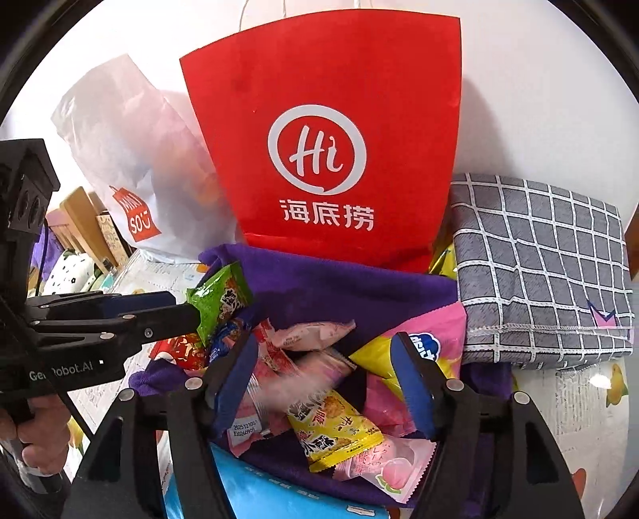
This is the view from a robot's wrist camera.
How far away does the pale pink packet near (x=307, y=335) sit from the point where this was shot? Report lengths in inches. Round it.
8
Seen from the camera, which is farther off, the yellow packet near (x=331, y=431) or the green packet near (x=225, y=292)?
green packet
